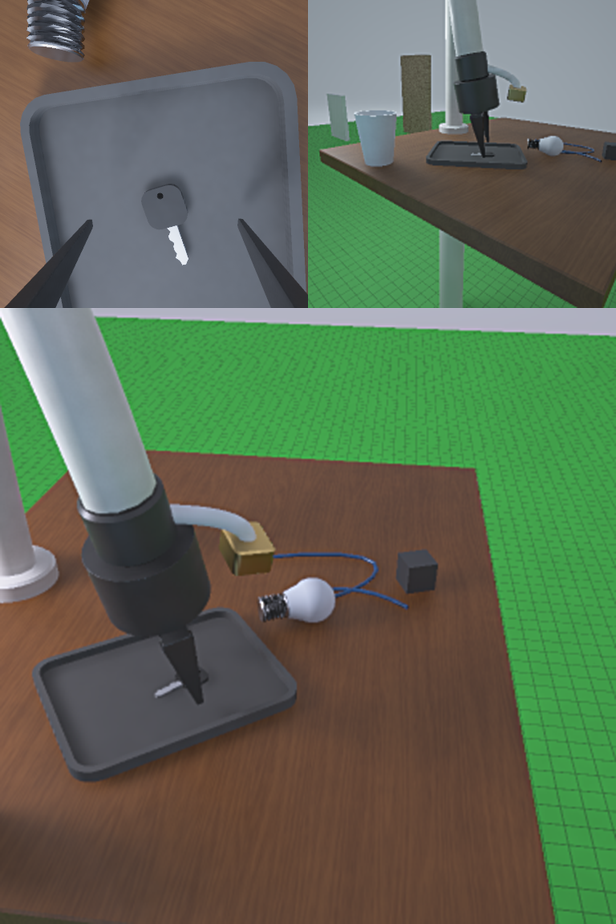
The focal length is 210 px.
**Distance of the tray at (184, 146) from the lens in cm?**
approximately 12.0 cm

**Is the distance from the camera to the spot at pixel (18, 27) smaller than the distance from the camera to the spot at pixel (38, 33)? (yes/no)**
no

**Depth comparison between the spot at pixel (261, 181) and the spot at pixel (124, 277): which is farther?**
the spot at pixel (124, 277)

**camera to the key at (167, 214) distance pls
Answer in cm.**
approximately 12.4 cm

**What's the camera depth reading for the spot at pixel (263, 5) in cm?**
approximately 10.5 cm

